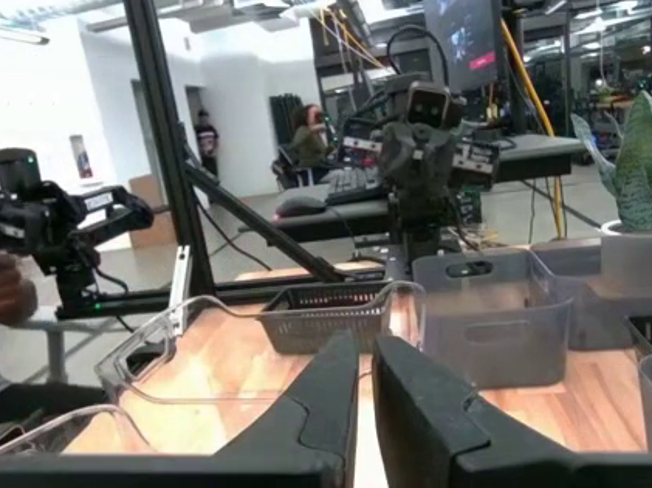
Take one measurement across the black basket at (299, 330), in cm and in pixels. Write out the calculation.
True span ≈ 15.3 cm
Edge pixels: (261, 321), (384, 315)
Span in pixels = √((384 - 261)² + (321 - 315)²) = 123 px
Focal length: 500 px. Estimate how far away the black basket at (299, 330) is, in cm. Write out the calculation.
Distance from the camera = focal length × true span / span in pixels = 500 × 15.3 / 123 = 62.2 cm
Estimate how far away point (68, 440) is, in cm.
49.6
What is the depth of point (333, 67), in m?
4.275
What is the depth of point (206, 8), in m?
4.305
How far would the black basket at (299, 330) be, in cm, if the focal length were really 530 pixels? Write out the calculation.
Distance from the camera = focal length × true span / span in pixels = 530 × 15.3 / 123 = 65.9 cm
